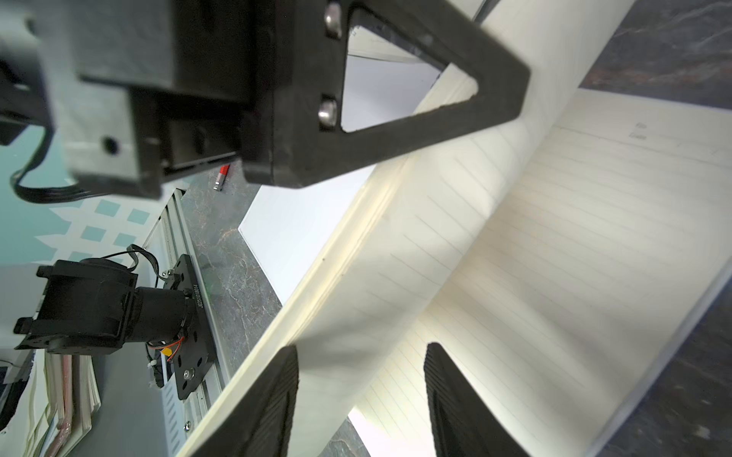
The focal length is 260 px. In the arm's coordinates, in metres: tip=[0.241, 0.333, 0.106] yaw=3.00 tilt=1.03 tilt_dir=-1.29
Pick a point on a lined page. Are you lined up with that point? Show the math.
Lined page: pixel (601, 250)
Going straight down, the gripper lands at: (442, 360)
Gap right in the image ≈ 0.093 m
Gap up in the image ≈ 0.052 m
Image right, in the arm's axes = (cos(yaw), sin(yaw)) = (cos(3.00), sin(3.00)) = (-0.990, 0.141)
Image up, in the arm's axes = (-sin(yaw), cos(yaw)) = (-0.141, -0.990)
Move = gap right × image right + gap up × image up = 0.093 × (-0.990, 0.141) + 0.052 × (-0.141, -0.990) = (-0.099, -0.038) m
New position = tip + move = (0.241, 0.333) + (-0.099, -0.038) = (0.142, 0.295) m
Distance to move = √((-0.099)² + (-0.038)²) = 0.106 m
Lined up (within 0.02 m)? 0.106 ≥ 0.02, so no
